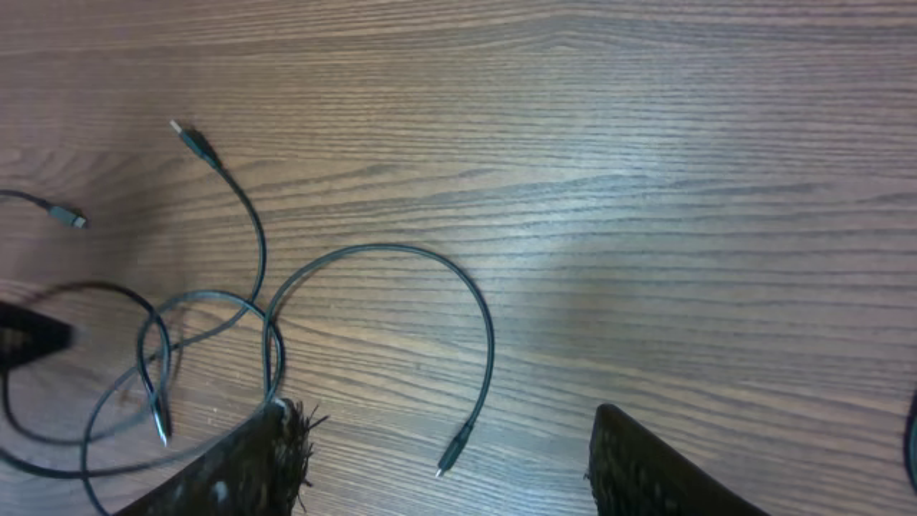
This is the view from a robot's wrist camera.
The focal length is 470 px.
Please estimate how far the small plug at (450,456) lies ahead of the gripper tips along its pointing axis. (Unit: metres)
0.163
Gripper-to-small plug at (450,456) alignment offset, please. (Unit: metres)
left 0.004, down 0.189
